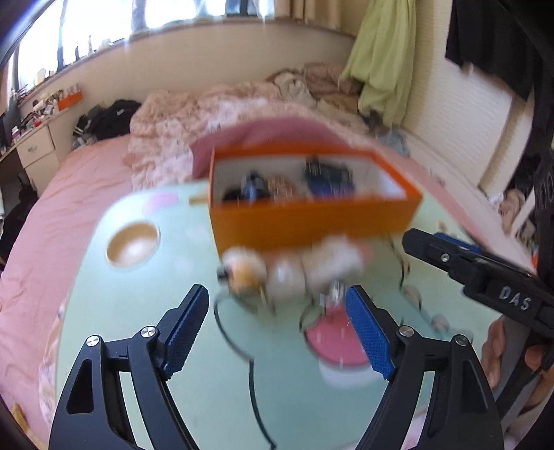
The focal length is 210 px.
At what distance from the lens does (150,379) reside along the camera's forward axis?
0.145ft

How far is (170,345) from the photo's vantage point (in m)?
0.06

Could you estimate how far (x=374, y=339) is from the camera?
2.87 inches

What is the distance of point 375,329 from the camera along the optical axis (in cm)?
7.4

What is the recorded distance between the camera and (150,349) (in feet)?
0.19

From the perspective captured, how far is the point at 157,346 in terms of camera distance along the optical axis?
0.200 ft
